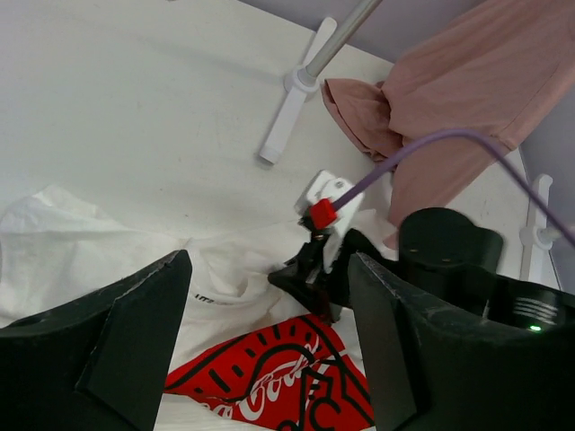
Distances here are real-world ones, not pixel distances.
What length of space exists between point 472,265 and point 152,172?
0.387 metres

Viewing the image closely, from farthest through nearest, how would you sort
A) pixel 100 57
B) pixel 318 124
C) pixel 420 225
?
pixel 318 124 > pixel 100 57 > pixel 420 225

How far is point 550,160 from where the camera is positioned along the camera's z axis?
0.844 m

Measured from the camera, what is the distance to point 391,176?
2.093 feet

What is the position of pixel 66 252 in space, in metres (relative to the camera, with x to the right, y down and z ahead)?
(-0.239, 0.038, 0.391)

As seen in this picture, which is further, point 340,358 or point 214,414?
point 340,358

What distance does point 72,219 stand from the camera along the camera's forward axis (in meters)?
0.405

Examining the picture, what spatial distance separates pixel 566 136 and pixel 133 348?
1041mm

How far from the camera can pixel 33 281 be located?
0.370 m

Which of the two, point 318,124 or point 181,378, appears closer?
point 181,378

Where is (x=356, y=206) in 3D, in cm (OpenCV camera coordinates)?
(6.3, -1.0, 29.4)

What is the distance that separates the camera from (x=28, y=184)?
15.71 inches

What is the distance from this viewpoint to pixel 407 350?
79 millimetres

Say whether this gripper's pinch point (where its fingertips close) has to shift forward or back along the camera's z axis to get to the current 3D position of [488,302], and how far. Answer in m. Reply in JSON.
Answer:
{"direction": "forward", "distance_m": 0.115}

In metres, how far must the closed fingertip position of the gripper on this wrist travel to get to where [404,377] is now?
0.079

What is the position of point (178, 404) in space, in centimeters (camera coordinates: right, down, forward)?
(-11.2, 20.3, 38.2)

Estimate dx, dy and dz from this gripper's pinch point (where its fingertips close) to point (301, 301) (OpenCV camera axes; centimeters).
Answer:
(2.9, 7.8, 25.7)

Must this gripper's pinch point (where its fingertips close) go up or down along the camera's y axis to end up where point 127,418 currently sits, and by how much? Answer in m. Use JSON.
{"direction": "down", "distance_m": 0.036}

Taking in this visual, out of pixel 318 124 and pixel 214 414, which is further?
pixel 318 124

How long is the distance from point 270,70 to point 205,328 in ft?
1.440

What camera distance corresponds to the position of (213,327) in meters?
0.426

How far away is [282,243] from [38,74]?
38.8 centimetres

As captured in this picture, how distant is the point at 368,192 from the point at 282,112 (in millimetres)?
197

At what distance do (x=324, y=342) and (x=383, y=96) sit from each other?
46.8 cm

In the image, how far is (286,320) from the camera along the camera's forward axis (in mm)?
441

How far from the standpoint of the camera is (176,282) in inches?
5.18

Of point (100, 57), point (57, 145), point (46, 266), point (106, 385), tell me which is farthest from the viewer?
point (100, 57)
